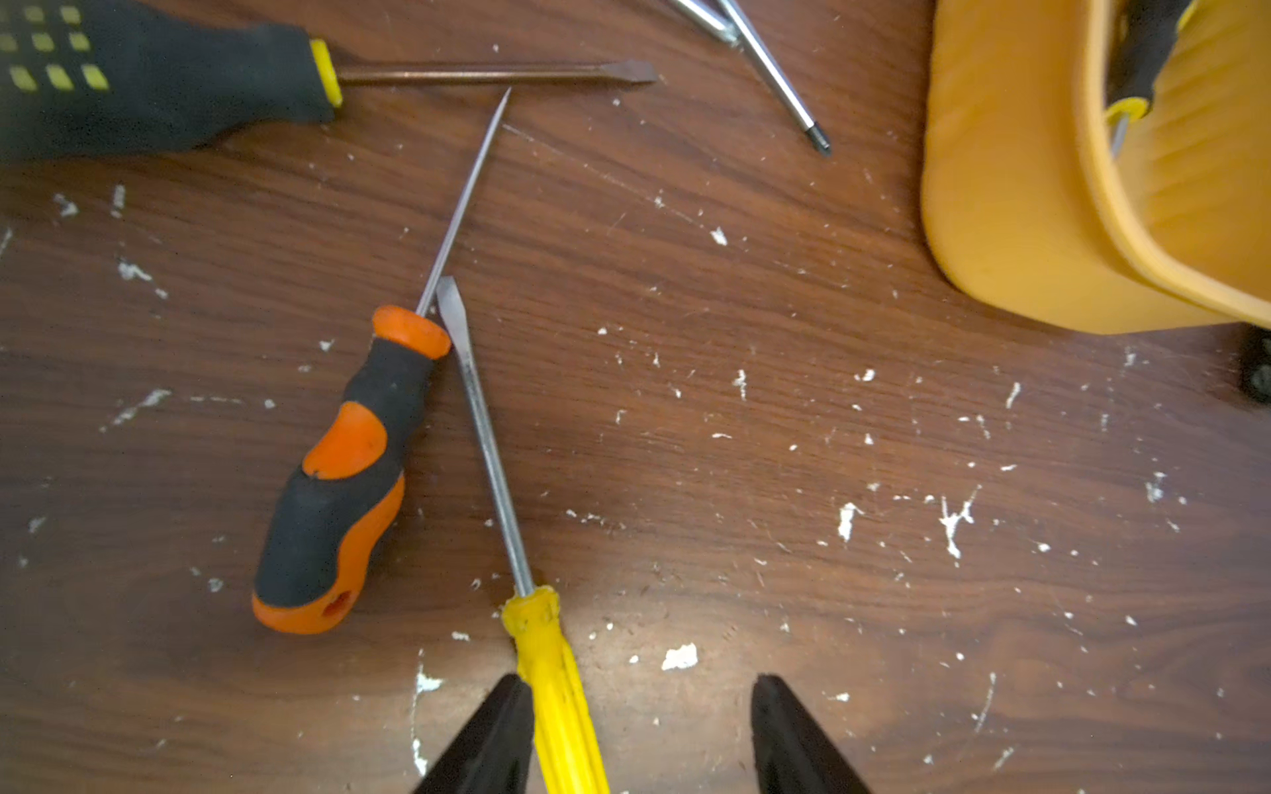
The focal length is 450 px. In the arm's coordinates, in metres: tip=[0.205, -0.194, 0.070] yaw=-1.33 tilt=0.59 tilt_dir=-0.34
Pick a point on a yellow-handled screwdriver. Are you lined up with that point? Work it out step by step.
Yellow-handled screwdriver: at (551, 673)
Where the gripper would land: (580, 597)
Error right in the image ≈ -0.012 m
Error up in the image ≈ -0.014 m
Image right, in the arm's axes = (cos(yaw), sin(yaw)) = (cos(-1.33), sin(-1.33)) = (0.238, -0.971)
Image up, in the arm's axes = (-sin(yaw), cos(yaw)) = (0.971, 0.238)
Move = error right × image right + error up × image up = -0.012 × (0.238, -0.971) + (-0.014) × (0.971, 0.238) = (-0.016, 0.008) m
Goal = tip + move = (0.205, -0.194) + (-0.016, 0.008) = (0.189, -0.186) m
Length of the move = √((-0.016)² + 0.008²) = 0.018 m
Lined up (within 0.02 m)? 0.018 < 0.02, so yes
